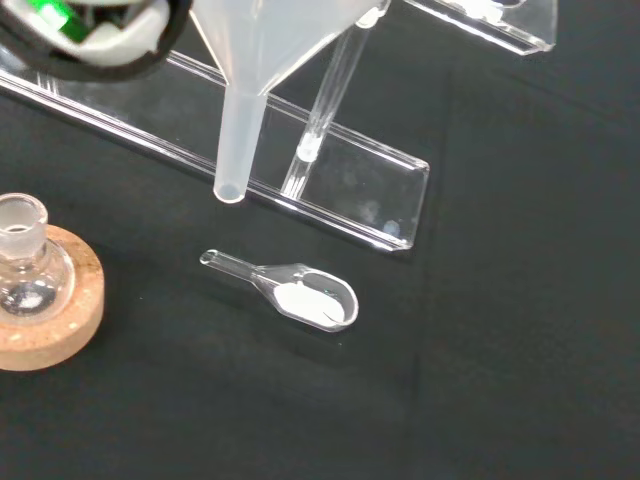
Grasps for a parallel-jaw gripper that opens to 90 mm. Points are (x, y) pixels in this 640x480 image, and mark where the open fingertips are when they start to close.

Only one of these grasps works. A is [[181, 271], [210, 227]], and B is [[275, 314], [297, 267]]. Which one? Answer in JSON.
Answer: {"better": "B", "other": "slips"}

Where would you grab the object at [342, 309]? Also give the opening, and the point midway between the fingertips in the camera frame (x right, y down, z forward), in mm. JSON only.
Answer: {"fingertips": [[270, 316], [292, 261]], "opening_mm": 46, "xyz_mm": [-27, 31, 406]}

